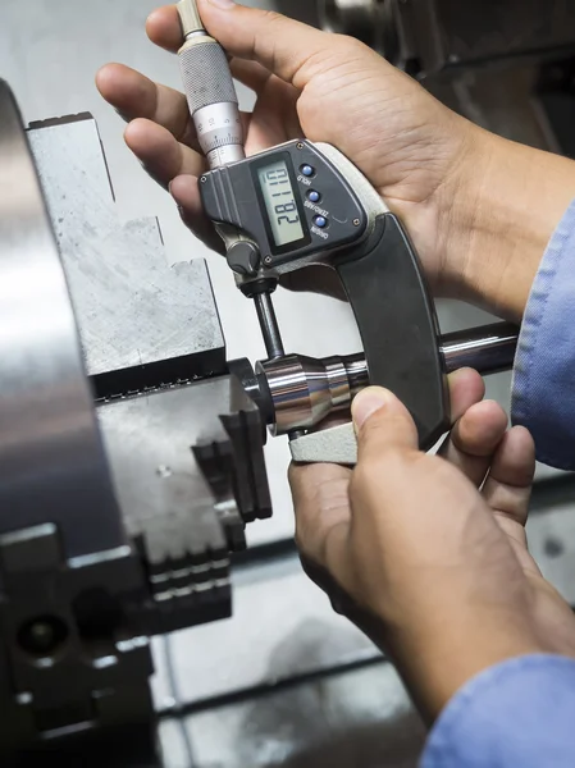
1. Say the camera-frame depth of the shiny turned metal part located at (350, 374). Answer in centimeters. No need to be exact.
45 centimeters
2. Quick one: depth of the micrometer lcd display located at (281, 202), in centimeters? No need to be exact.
46 centimeters
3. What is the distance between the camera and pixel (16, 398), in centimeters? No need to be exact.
33 centimeters
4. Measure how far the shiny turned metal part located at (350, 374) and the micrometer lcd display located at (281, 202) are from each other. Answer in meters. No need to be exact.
0.07 meters
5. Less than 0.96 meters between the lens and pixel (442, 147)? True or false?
True
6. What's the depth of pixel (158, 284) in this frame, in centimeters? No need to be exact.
42 centimeters
